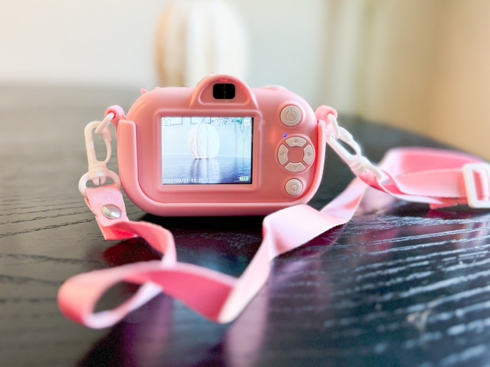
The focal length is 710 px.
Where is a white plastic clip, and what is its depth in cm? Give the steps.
Location: (93, 163)
Edges: (86, 195), (107, 114)
Apparent size = √((107 − 86)² + (195 − 114)²) = 84 px
Physical size ≈ 3.8 cm
Distance = focal length × physical size / apparent size = 710 × 3.8 / 84 = 32.1 cm
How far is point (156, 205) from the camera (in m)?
0.31
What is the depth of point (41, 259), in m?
0.28
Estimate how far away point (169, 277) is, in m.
0.24
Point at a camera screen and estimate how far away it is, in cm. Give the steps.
Location: (207, 150)
Edges: (161, 151), (251, 148)
Apparent size = √((251 − 161)² + (151 − 148)²) = 90 px
Physical size ≈ 4.0 cm
Distance = focal length × physical size / apparent size = 710 × 4.0 / 90 = 31.6 cm
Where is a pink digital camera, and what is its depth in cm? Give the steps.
Location: (219, 149)
Edges: (117, 151), (324, 147)
Apparent size = √((324 − 117)² + (151 − 147)²) = 207 px
Physical size ≈ 9.2 cm
Distance = focal length × physical size / apparent size = 710 × 9.2 / 207 = 31.6 cm
